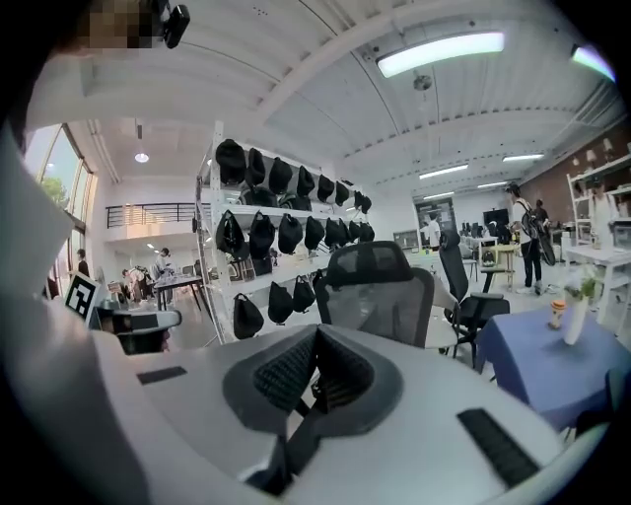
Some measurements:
Along the camera's viewing axis, pixel (357, 126) is 1.9 meters out.
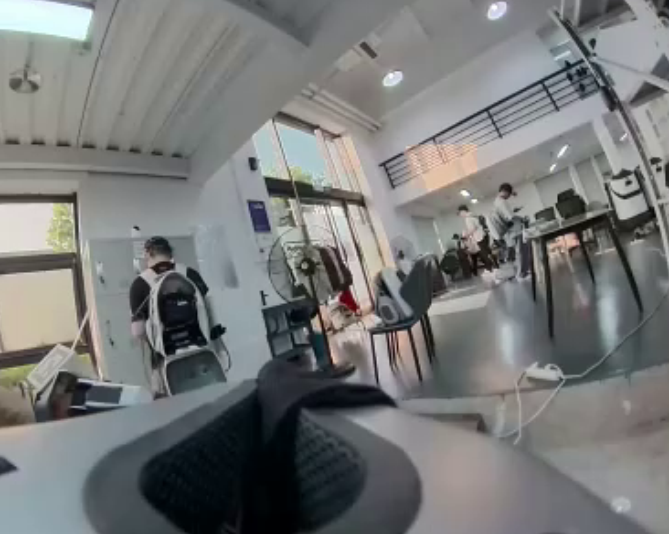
Along the camera's viewing axis, pixel (492, 339) is 2.5 meters out.
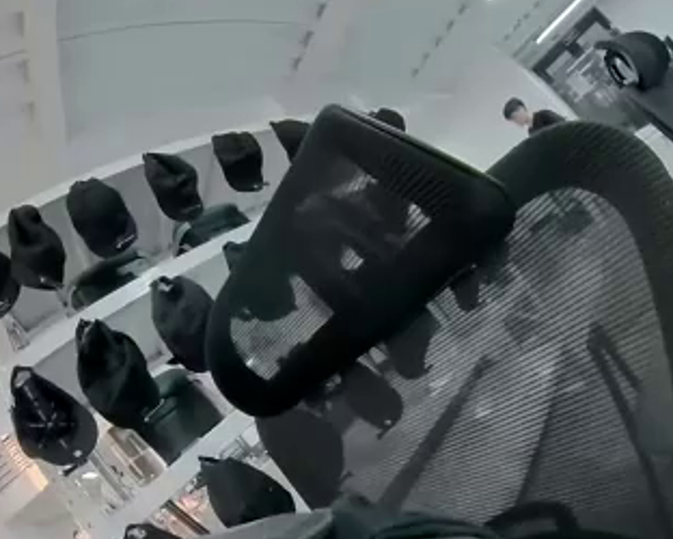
Along the camera's viewing axis, pixel (359, 134) is 0.2 meters out.
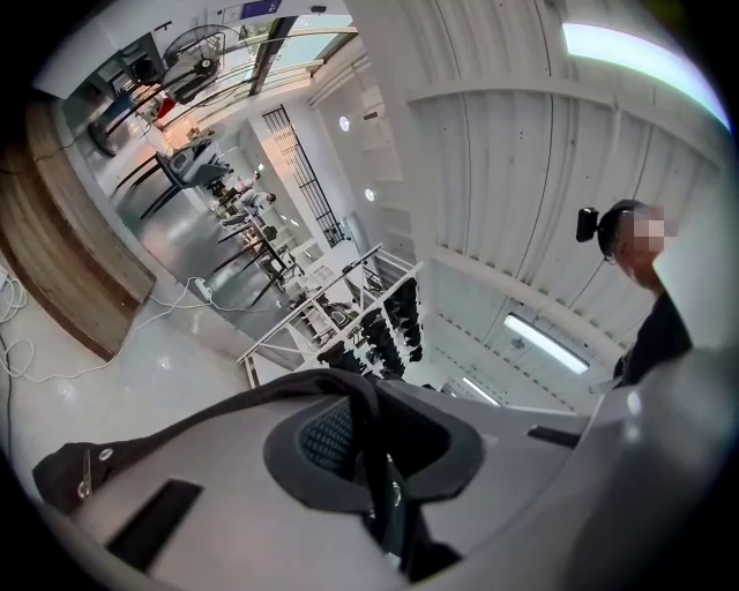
Along the camera's viewing axis, pixel (260, 207) is 3.9 meters out.
